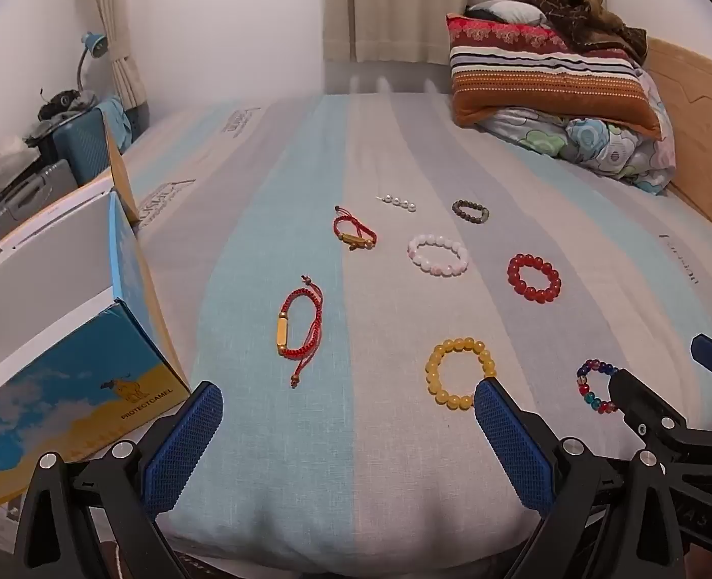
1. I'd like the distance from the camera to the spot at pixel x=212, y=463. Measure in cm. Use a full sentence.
Measured from the camera, the spot at pixel x=212, y=463 is 18.9 centimeters away.
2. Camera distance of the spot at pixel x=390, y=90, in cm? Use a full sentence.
The z-distance from the camera to the spot at pixel x=390, y=90 is 111.8 centimeters.
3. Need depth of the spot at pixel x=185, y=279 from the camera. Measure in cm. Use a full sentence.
From the viewpoint of this photo, the spot at pixel x=185, y=279 is 33.4 centimeters away.
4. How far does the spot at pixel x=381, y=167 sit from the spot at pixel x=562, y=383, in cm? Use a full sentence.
A string stretched from the spot at pixel x=562, y=383 to the spot at pixel x=381, y=167 would measure 49.5 centimeters.
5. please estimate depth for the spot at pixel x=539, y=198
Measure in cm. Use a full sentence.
The depth of the spot at pixel x=539, y=198 is 49.6 centimeters.
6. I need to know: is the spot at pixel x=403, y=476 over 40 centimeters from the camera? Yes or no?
no
